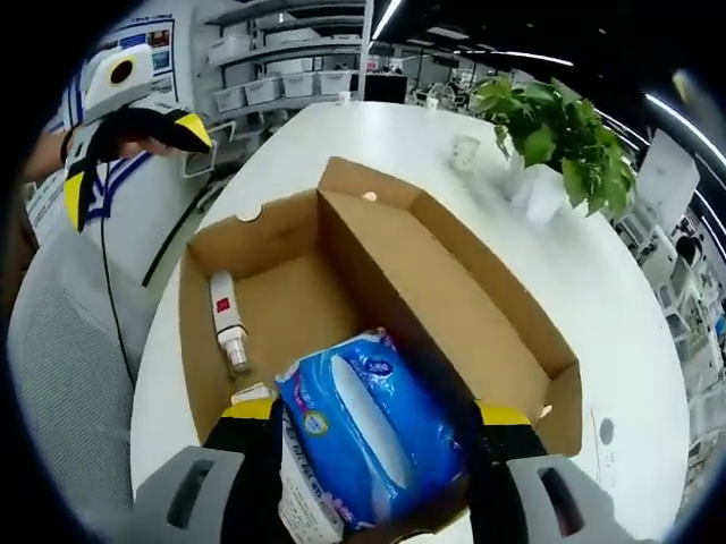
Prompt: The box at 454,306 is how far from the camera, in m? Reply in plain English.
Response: The box at 454,306 appears at a camera distance of 0.19 meters.

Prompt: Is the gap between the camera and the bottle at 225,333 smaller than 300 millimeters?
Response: yes

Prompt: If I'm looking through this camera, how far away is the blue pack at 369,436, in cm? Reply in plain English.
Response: The blue pack at 369,436 appears at a camera distance of 13 centimeters.

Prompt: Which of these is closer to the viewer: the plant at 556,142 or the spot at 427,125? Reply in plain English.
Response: Between the plant at 556,142 and the spot at 427,125, the one more in the foreground is the plant at 556,142.

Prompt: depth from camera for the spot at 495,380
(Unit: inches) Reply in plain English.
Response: From where the picture was taken, the spot at 495,380 is about 6 inches away.

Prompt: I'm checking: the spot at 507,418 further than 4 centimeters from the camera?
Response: yes

